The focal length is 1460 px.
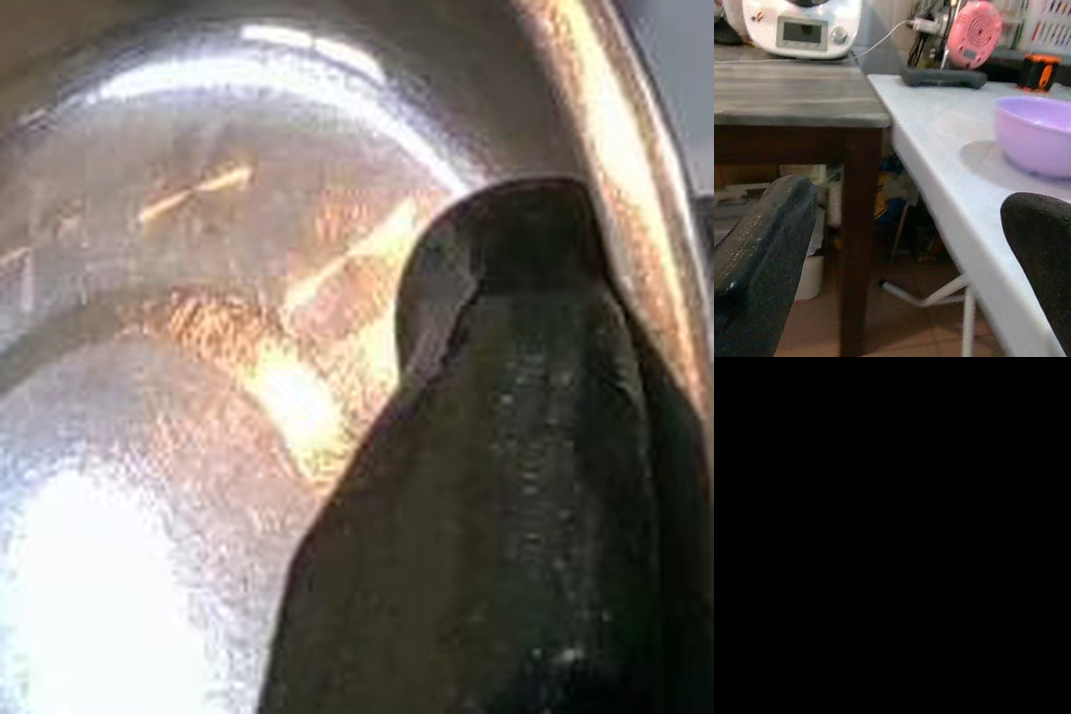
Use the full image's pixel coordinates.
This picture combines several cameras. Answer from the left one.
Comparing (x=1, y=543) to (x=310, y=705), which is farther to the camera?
(x=1, y=543)

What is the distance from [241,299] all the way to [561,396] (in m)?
0.083

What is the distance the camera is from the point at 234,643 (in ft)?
0.449

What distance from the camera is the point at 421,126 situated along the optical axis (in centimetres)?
13.7

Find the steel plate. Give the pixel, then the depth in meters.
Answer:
[12,518], 0.163 meters

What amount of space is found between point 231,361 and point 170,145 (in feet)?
0.089

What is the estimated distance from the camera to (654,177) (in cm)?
7.9

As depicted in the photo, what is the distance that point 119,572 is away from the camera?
0.150m

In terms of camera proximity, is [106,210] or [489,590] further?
[106,210]

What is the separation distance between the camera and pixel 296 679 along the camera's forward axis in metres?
0.065

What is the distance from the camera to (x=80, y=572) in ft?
0.506

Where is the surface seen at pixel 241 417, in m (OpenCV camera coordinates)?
(-0.011, 0.006, 0.144)

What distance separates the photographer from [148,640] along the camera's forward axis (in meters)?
0.145

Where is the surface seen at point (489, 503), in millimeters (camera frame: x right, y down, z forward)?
(6, 6, 65)

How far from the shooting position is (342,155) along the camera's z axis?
144 mm

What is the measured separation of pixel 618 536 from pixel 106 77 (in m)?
0.116

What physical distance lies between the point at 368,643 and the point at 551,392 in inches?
0.58
